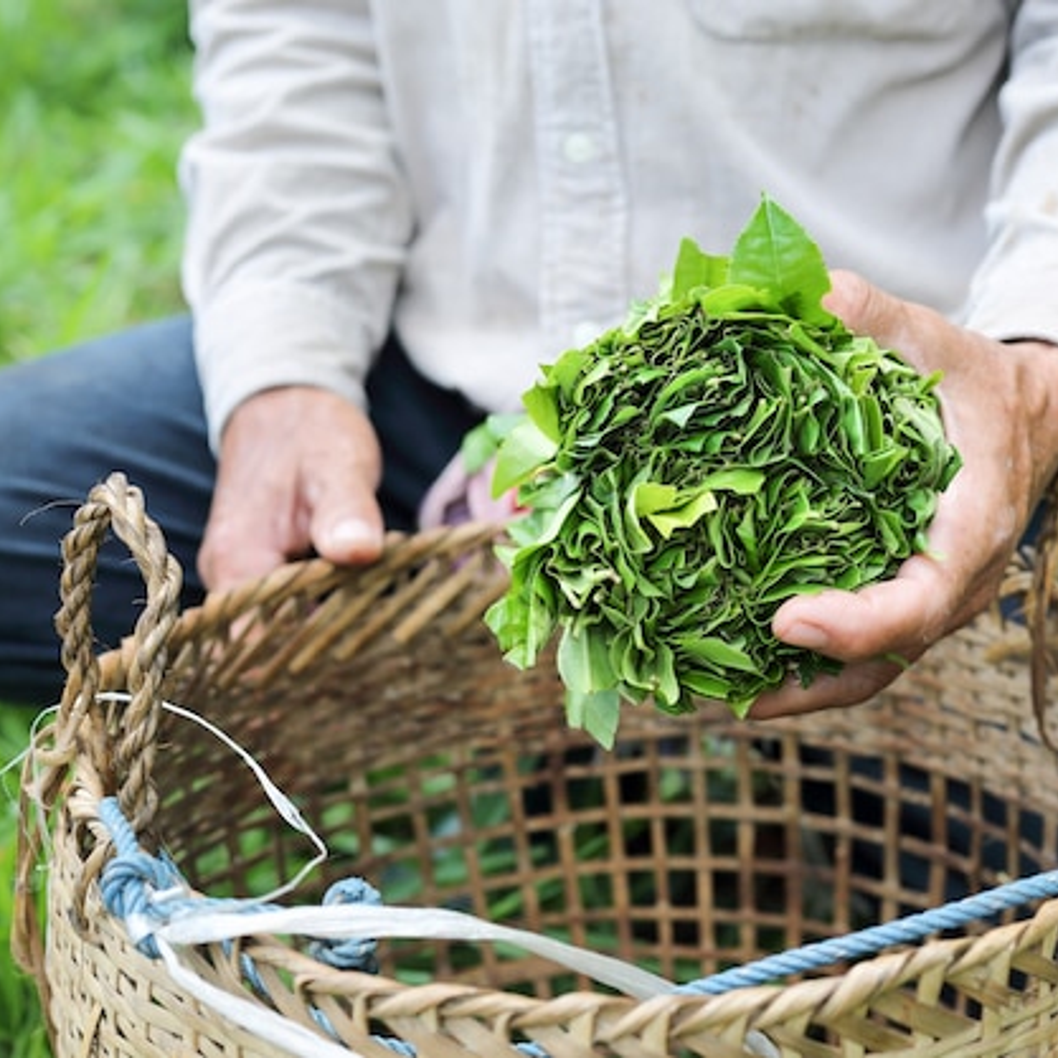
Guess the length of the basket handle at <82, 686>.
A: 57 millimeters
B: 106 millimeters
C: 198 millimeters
C
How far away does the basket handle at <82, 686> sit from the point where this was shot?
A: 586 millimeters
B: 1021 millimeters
B
